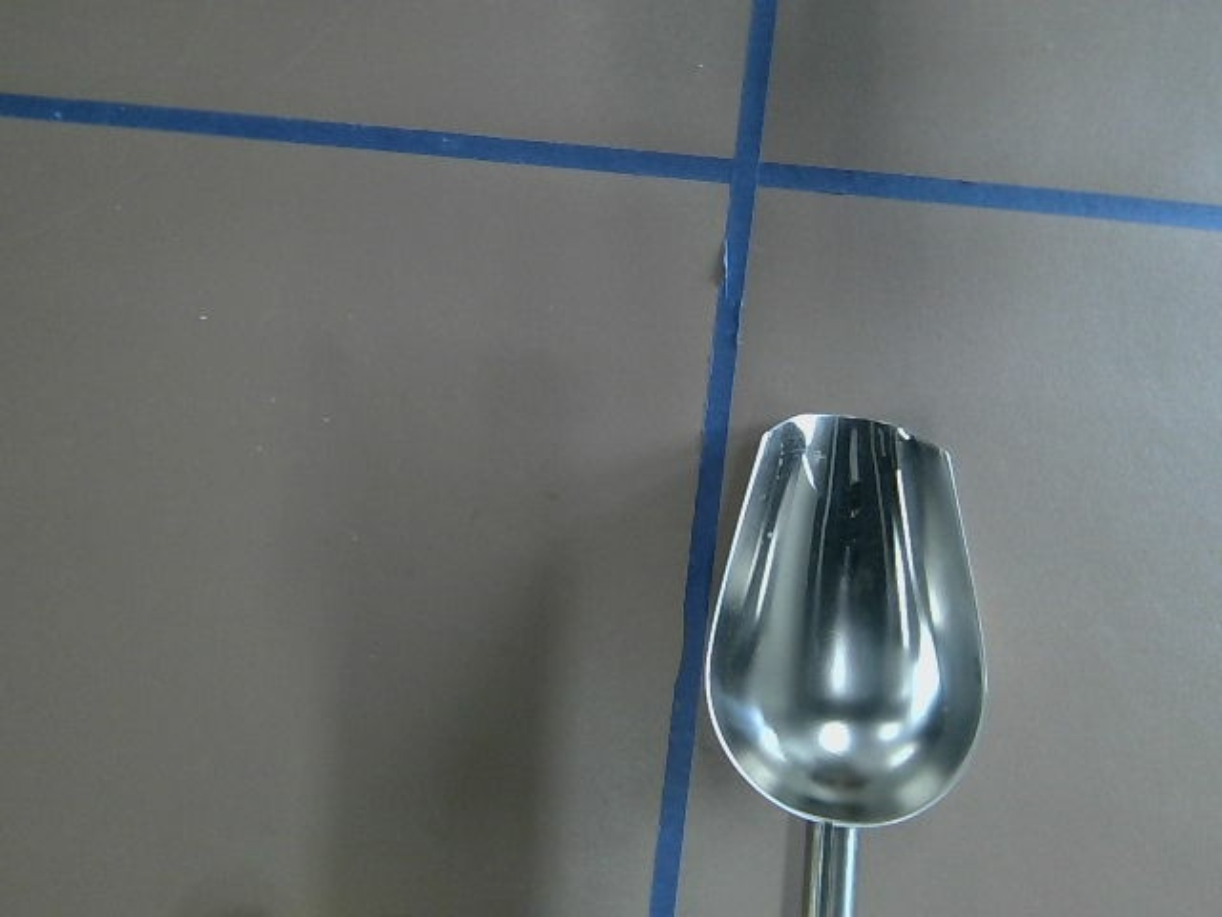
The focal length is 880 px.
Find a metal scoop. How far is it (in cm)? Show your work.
Pixel: (846, 654)
Endpoints: (707, 665), (984, 665)
Size in pixels = 984 - 707 = 277 px
True size ≈ 10.2 cm
Depth = focal length × true size / size in pixels = 880 × 10.2 / 277 = 32.4 cm
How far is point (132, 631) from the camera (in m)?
0.361
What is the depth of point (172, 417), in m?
0.363
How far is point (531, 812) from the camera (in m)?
0.353
